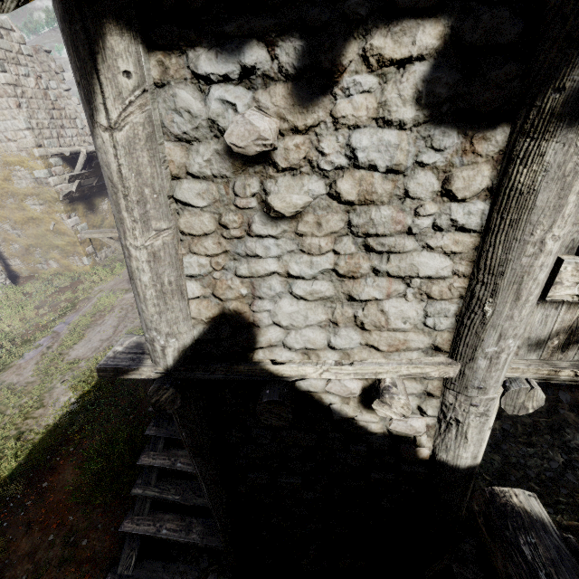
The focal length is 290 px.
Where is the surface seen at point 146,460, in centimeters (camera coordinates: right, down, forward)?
(-293, 349, 592)

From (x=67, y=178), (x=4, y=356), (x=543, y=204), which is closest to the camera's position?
(x=543, y=204)

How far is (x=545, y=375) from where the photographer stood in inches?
92.4

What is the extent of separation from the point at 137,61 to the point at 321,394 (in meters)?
2.78

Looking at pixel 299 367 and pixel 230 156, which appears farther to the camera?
pixel 299 367

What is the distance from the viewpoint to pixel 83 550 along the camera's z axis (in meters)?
5.91

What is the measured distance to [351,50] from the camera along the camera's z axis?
157 cm

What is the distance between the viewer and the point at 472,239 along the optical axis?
1921mm

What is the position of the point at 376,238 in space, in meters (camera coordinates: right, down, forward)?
(0.61, -0.36, 2.02)

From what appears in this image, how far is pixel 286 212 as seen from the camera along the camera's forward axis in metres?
1.90

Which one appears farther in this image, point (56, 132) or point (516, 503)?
point (56, 132)

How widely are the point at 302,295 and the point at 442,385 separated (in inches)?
57.3

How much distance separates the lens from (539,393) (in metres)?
2.29

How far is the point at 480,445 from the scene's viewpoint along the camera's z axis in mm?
2625

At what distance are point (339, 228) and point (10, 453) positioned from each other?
10.7 meters

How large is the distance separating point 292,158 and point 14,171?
18.9 meters

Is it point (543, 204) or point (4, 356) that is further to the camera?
point (4, 356)

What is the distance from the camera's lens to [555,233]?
1717mm

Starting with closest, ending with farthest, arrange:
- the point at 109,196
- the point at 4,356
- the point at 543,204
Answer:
the point at 543,204, the point at 109,196, the point at 4,356

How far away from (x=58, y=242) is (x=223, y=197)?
18.6 m

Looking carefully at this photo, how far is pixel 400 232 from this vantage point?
6.48ft

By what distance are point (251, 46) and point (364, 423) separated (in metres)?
3.07

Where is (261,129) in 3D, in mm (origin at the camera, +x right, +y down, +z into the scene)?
(-168, -939, 1702)
